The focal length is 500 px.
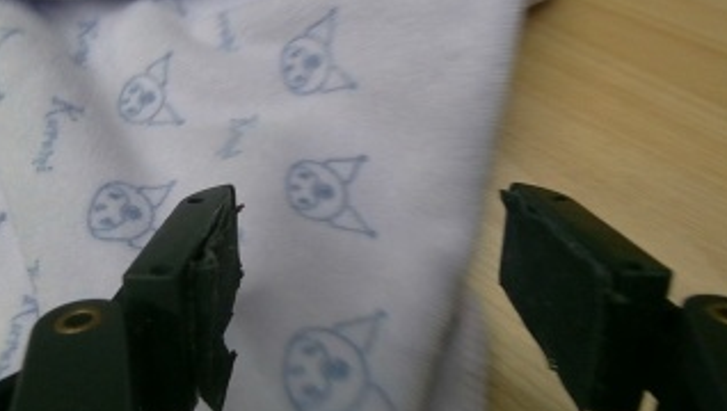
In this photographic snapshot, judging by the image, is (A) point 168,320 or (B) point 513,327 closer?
(A) point 168,320

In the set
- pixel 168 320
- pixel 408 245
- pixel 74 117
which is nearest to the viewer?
pixel 168 320

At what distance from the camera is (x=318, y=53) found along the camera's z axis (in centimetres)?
15.9

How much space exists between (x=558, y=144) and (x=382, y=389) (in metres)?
0.096

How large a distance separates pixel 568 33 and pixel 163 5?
0.474 feet

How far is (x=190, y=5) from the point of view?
0.582 feet

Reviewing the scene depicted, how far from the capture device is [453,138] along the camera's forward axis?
0.434ft

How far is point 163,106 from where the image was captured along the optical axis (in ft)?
0.521

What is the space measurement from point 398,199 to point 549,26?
95 mm

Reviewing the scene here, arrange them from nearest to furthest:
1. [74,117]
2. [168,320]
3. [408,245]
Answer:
[168,320], [408,245], [74,117]

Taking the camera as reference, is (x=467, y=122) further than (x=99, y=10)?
No

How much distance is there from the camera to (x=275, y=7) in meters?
0.167

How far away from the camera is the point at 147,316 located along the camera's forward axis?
65 millimetres

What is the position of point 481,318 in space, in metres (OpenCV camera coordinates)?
(0.032, 0.031, 0.139)

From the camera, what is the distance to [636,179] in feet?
0.494

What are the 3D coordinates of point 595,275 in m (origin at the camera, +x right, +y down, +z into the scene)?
(0.031, 0.009, 0.069)

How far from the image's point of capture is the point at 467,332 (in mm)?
138

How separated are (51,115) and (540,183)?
0.156m

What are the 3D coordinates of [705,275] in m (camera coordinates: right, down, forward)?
(0.091, 0.018, 0.139)

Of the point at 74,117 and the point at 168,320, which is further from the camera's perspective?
the point at 74,117

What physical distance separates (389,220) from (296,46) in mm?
74

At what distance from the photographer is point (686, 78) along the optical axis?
162mm

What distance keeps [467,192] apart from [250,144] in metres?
0.064
